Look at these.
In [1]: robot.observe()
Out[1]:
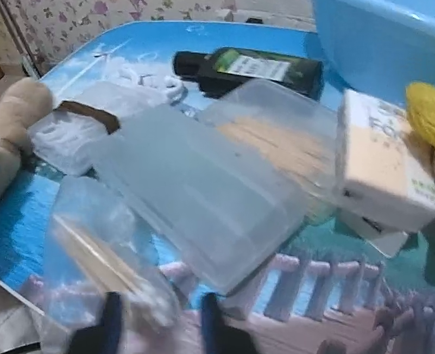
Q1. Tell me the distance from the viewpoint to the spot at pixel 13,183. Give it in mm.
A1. about 247 mm

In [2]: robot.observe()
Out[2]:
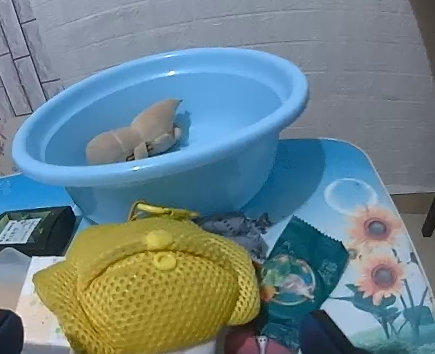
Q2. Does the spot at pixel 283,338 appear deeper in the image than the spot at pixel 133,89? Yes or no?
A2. no

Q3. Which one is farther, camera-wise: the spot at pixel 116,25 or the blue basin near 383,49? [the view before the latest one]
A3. the spot at pixel 116,25

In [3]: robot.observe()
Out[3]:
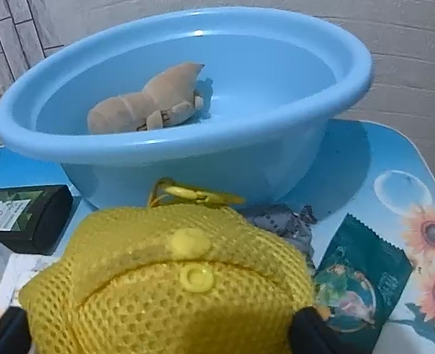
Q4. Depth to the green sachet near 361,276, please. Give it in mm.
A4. about 161 mm

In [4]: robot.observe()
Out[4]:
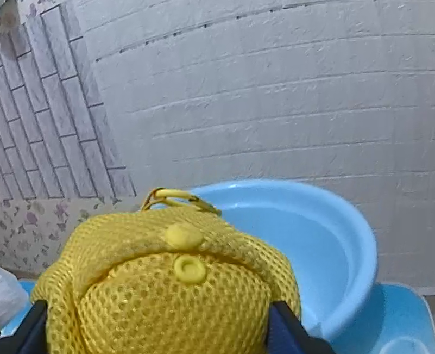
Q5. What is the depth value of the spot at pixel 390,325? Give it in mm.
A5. about 256 mm

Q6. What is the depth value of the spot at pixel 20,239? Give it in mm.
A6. about 1237 mm

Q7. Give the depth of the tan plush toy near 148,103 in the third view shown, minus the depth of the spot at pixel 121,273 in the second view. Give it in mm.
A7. 143 mm

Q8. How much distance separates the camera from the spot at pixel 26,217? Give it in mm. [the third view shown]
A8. about 199 mm

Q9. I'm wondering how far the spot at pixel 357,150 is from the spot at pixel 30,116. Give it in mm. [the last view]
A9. about 936 mm

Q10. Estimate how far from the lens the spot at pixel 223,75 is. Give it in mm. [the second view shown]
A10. about 357 mm

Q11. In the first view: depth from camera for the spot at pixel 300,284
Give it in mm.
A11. about 170 mm

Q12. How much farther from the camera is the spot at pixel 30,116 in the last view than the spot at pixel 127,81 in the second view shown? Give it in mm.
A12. 553 mm

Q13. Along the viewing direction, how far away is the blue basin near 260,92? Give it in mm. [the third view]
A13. about 301 mm

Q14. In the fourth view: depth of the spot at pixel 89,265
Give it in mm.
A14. about 99 mm

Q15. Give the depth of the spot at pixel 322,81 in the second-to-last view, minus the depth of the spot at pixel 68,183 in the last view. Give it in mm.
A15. -769 mm

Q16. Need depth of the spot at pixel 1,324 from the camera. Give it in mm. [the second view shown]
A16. about 77 mm

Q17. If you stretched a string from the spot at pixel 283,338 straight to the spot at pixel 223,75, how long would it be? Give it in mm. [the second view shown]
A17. about 274 mm

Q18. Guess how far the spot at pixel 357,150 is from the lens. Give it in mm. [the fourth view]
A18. about 710 mm

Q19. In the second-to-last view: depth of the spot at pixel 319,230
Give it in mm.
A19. about 204 mm

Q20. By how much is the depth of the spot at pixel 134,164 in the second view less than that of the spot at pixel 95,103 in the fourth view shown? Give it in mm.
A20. 671 mm

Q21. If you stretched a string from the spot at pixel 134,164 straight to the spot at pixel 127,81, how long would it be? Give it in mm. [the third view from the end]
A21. about 230 mm

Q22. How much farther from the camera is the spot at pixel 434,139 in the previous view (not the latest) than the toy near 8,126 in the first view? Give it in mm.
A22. 511 mm

